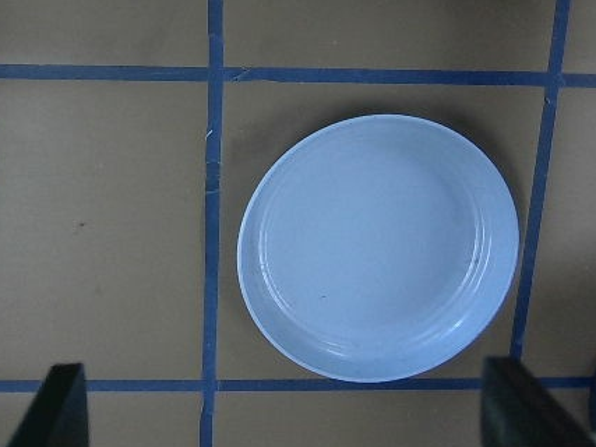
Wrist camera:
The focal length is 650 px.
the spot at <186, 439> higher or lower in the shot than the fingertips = Lower
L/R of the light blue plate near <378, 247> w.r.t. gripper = Right
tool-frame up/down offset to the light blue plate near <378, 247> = 6 cm down
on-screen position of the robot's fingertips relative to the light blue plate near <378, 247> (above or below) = Below
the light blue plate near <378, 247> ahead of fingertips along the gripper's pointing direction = 31 cm
